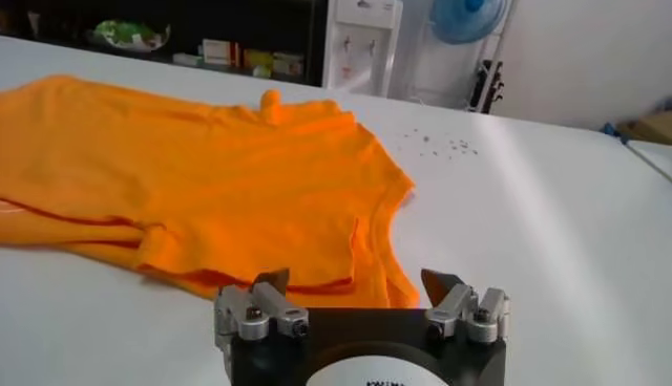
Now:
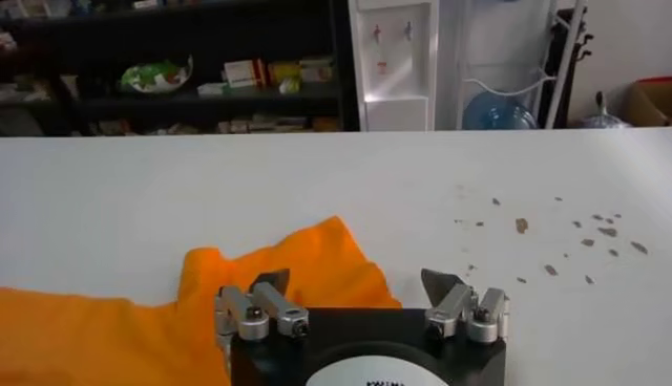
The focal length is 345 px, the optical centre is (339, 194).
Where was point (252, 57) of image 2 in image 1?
[230, 40]
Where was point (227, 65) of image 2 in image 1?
[205, 41]
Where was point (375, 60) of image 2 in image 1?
[341, 64]
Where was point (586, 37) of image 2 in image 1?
[499, 84]
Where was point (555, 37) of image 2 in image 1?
[480, 80]
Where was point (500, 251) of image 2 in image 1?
[414, 144]
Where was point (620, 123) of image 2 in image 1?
hidden
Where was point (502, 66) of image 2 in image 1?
[439, 94]
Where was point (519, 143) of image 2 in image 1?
[433, 110]
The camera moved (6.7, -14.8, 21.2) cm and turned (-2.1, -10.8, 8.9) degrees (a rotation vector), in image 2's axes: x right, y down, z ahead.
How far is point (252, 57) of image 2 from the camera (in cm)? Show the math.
In image 1: (230, 40)
Lens distortion: small
Without the rotation = (230, 40) rotated by (2.1, 10.8, -8.9) degrees = (274, 46)
Disparity in x = 274 - 252 = 22 px
Pixels from centre = 274 - 339 = -65 px
Depth = (focal length * move right - pixels from centre * move ahead) / disparity = (345 * 6.7 - (-65) * 21.2) / 22 = (2311.5 - (-1378)) / 22 = 3689.5 / 22 = 167.7 cm
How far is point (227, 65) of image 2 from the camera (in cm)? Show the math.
In image 1: (205, 41)
Lens distortion: small
Without the rotation = (205, 41) rotated by (2.1, 10.8, -8.9) degrees = (252, 52)
Disparity in x = 252 - 227 = 25 px
Pixels from centre = 252 - 339 = -87 px
Depth = (focal length * move right - pixels from centre * move ahead) / disparity = (345 * 6.7 - (-87) * 21.2) / 25 = (2311.5 - (-1844.4)) / 25 = 4155.9 / 25 = 166.2 cm
